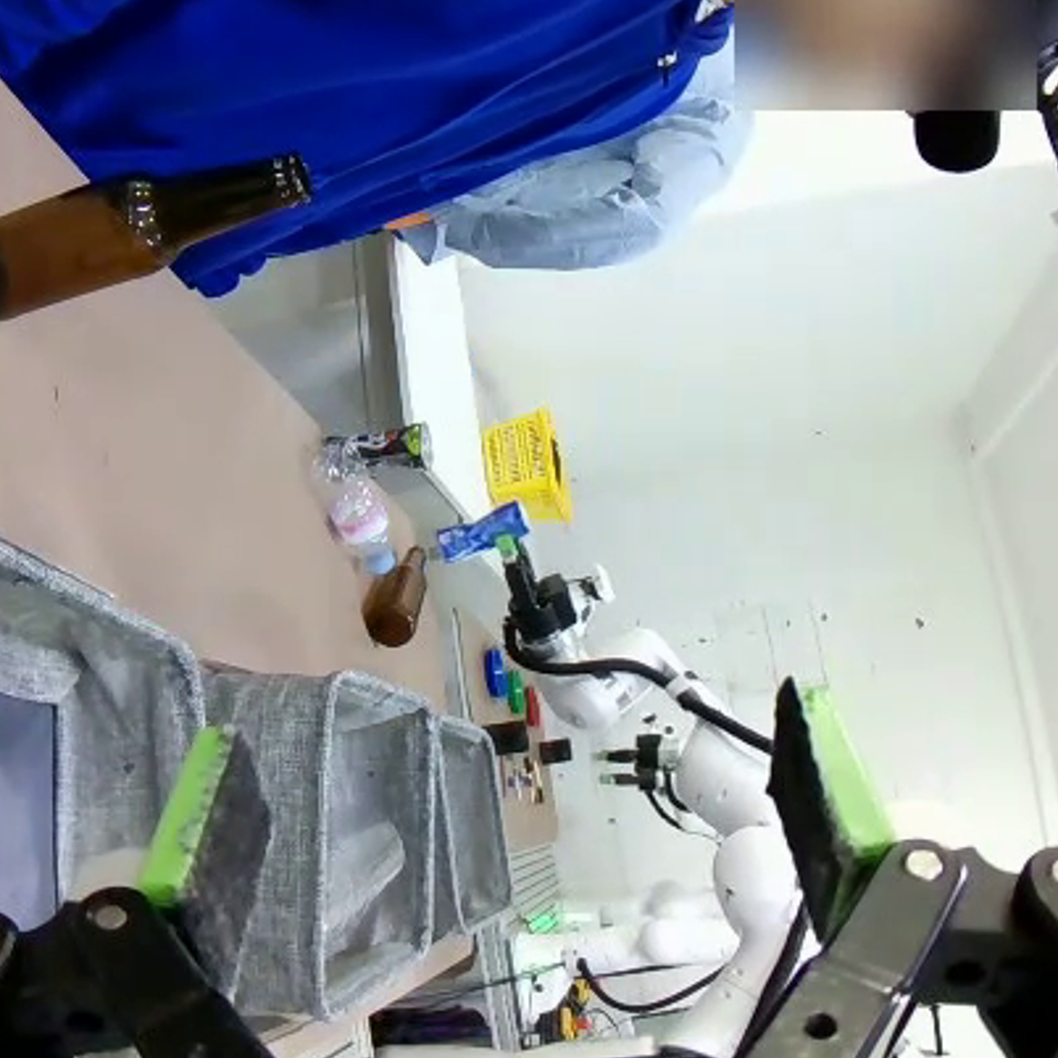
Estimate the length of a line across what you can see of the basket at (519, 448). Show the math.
True size ≈ 27.0 cm
Edges: (512, 421), (537, 520)
Apparent size = √((537 − 512)² + (520 − 421)²) = 102 px
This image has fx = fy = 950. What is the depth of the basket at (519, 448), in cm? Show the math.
Distance from the camera = focal length × true size ÷ apparent size = 950 × 27.0 ÷ 102 = 251.5 cm
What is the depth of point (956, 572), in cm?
349.6
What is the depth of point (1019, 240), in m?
2.40
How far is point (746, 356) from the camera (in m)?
3.07
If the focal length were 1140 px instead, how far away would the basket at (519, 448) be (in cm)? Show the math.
Distance from the camera = focal length × true size ÷ apparent size = 1140 × 27.0 ÷ 102 = 301.8 cm
